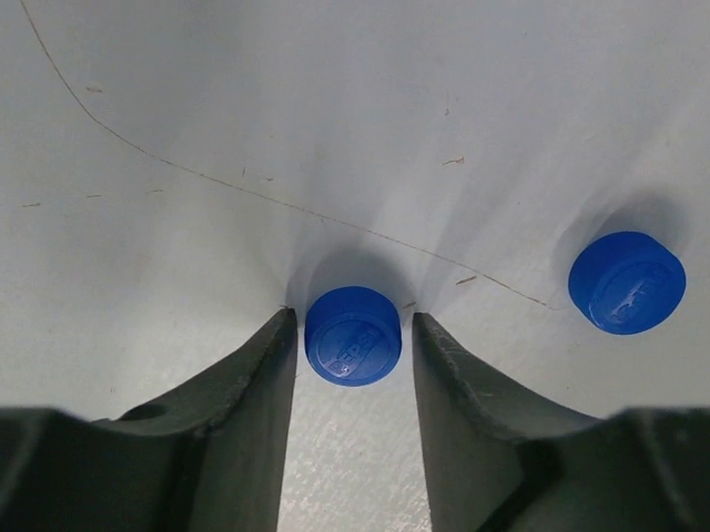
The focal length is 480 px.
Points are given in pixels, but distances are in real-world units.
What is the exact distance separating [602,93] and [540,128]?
0.059 feet

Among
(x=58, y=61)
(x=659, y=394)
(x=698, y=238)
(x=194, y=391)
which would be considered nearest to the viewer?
(x=194, y=391)

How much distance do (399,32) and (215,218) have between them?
0.231ft

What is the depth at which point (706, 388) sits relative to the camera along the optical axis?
0.558 ft

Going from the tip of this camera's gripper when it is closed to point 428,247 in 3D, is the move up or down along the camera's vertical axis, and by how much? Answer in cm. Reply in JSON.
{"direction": "up", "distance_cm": 2.3}

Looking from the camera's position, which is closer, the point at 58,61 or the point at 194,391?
the point at 194,391

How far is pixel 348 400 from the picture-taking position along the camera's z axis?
168mm

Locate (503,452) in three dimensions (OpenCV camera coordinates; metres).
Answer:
(0.022, 0.028, 0.071)

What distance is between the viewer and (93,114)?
4.89 inches

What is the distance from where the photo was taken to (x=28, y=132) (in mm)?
126

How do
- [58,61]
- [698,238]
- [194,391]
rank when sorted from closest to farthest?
1. [194,391]
2. [58,61]
3. [698,238]

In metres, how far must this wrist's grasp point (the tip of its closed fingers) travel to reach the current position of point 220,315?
0.042

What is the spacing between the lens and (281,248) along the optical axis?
0.142 metres

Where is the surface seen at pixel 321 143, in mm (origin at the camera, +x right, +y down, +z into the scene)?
(-9, -33, 129)

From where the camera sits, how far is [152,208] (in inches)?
5.33

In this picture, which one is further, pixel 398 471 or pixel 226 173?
pixel 398 471

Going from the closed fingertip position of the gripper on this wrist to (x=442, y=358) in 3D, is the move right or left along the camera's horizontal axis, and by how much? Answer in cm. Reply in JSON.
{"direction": "right", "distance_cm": 2.2}

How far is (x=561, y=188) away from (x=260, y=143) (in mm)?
86

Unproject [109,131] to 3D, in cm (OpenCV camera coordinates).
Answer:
(-6.5, -3.6, 12.6)

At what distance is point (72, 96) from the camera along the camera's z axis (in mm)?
123

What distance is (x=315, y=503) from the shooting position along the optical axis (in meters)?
0.191

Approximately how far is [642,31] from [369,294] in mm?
100

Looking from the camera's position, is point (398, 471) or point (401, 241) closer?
point (401, 241)

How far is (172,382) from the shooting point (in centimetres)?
16.2

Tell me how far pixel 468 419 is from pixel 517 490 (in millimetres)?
27

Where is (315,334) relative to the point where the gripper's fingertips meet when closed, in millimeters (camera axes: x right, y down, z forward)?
(-11, 2, -7)

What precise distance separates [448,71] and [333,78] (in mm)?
30
